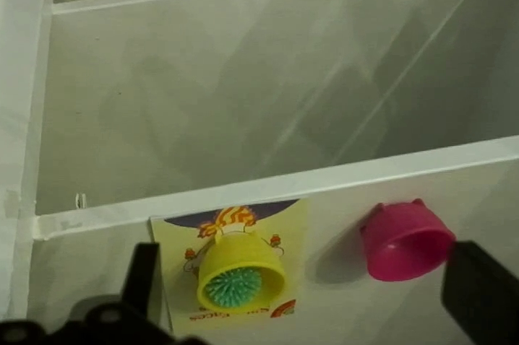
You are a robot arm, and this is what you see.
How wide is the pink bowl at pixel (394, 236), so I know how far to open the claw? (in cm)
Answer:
About 5.6 centimeters.
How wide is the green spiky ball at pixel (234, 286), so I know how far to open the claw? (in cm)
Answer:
About 3.7 centimeters.
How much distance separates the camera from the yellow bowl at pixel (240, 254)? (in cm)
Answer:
I'd say 32.9 centimeters.
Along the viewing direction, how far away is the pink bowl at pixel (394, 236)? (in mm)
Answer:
The depth is 334 millimeters.
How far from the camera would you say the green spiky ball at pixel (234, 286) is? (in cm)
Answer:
Depth: 34.0 centimeters.
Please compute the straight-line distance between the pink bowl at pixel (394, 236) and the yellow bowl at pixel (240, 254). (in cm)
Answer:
I get 9.8 centimeters.
